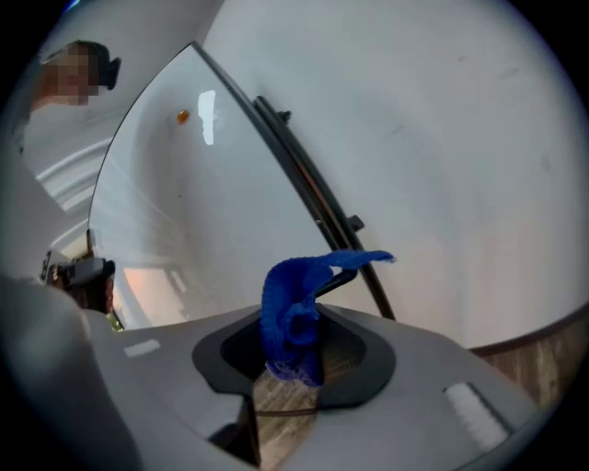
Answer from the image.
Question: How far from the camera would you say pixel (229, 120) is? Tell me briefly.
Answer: Maybe 196 mm.

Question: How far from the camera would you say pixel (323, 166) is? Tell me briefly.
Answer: Maybe 185 mm.

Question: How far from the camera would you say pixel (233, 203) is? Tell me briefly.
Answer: Maybe 215 mm.

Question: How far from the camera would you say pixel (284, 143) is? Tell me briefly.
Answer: Maybe 184 mm.

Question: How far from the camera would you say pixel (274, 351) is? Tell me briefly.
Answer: Maybe 80 mm.

